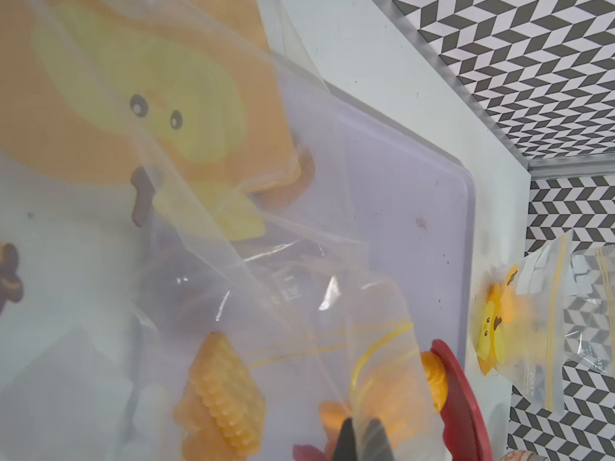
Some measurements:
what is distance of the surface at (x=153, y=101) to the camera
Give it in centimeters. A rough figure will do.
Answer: Approximately 19 centimeters
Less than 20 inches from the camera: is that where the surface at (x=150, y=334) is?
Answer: Yep
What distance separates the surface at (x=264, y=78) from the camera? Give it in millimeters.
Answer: Approximately 239 millimeters
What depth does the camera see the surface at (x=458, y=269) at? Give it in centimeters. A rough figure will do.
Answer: Approximately 46 centimeters
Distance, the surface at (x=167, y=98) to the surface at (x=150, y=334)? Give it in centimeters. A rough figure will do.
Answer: Approximately 12 centimeters
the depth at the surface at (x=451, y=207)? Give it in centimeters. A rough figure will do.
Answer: Approximately 44 centimeters
